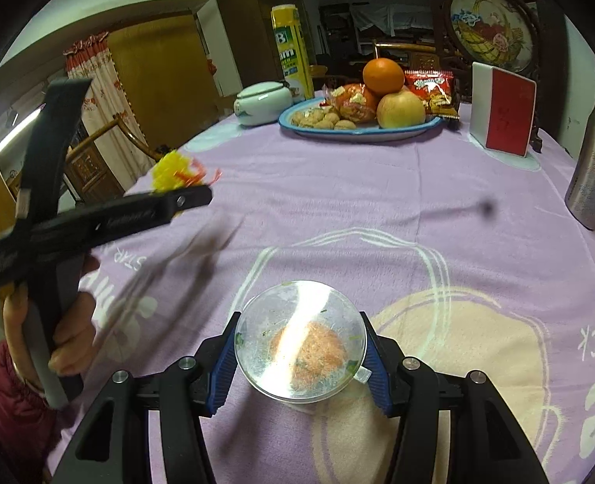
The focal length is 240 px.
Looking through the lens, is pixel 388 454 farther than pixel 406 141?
No

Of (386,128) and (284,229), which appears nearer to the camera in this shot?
(284,229)

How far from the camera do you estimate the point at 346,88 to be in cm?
34.9

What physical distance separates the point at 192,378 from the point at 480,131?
0.468 m

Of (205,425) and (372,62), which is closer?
(205,425)

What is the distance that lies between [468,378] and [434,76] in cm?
48.9

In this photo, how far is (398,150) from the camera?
293 mm

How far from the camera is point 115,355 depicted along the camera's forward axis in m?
0.151

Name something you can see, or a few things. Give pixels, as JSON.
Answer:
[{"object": "clear plastic cup", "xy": [301, 340]}]

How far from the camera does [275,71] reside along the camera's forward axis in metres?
1.825

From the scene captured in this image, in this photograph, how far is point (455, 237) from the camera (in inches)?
6.70

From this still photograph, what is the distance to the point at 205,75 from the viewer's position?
6.137 ft

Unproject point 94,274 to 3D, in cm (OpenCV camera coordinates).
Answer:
(-28.1, 4.0, 24.1)

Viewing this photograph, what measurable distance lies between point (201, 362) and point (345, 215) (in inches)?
6.83

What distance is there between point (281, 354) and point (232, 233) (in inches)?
6.39

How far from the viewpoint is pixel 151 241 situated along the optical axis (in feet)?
0.845

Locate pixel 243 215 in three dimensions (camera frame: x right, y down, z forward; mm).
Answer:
(-57, -28, 248)

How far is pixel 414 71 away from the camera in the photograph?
1.125 feet
